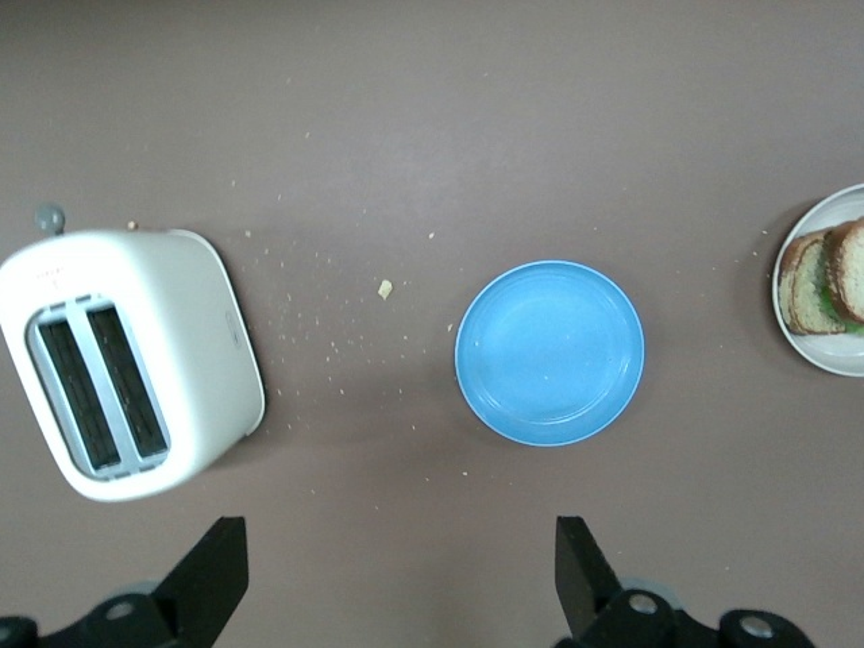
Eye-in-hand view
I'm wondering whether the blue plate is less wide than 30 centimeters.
Yes.
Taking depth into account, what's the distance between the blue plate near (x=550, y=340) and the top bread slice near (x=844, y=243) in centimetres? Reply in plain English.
Looks like 28.6 centimeters.
